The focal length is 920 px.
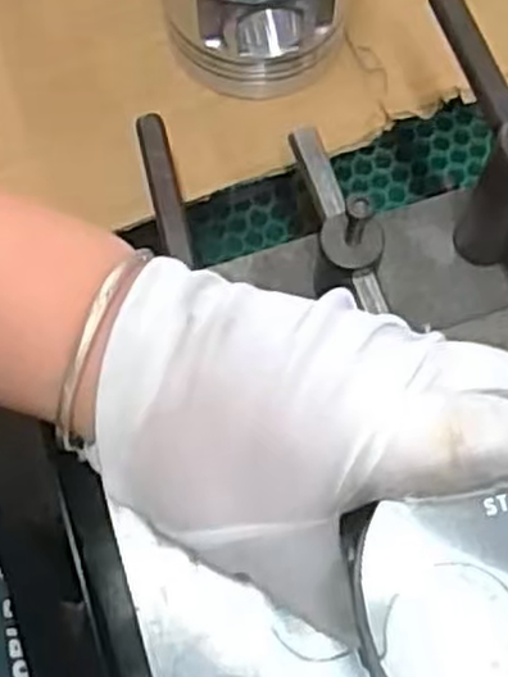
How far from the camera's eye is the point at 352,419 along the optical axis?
23.8cm

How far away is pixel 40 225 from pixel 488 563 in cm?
15.5

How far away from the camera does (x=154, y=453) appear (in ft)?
0.819

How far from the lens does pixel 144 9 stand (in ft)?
1.399

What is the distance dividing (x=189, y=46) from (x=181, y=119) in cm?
3.7

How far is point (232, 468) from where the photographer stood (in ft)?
0.812

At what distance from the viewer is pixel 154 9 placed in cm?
42.6

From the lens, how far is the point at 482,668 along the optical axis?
234mm

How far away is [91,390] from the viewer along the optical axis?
256mm

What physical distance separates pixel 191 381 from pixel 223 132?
192 mm

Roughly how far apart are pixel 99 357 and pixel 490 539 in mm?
114

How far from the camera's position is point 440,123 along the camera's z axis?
51.8 centimetres

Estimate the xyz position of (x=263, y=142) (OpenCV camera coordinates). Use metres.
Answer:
(0.004, -0.088, 0.405)

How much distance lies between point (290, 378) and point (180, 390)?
0.029 meters

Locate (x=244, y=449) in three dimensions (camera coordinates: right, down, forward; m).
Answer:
(-0.002, 0.028, 0.245)

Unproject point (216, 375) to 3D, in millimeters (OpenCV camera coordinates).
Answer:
(-10, 9, 247)

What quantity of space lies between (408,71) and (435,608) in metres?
0.268

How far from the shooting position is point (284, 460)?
24.5 cm
